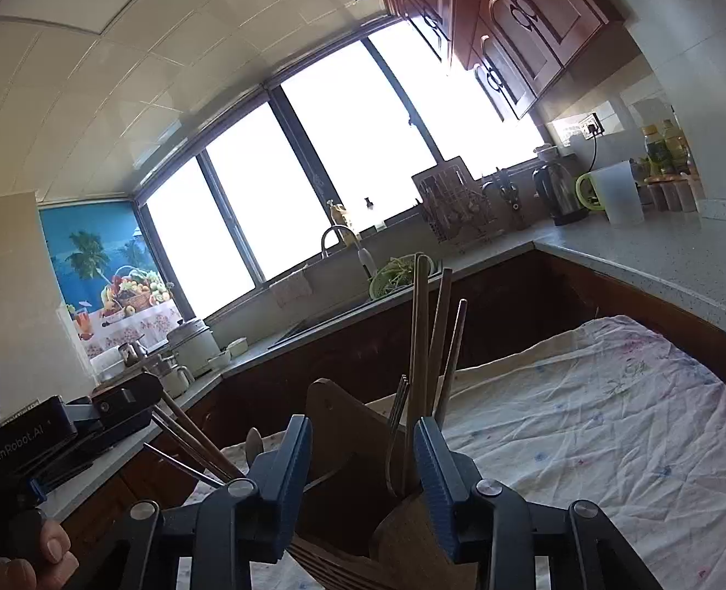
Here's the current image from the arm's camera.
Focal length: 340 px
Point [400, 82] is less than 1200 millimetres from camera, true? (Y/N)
N
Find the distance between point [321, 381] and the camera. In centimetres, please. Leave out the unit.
20.1
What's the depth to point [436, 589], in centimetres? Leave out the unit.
12.7
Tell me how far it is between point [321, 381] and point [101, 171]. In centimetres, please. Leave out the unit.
237.6
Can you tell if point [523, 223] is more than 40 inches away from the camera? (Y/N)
Y
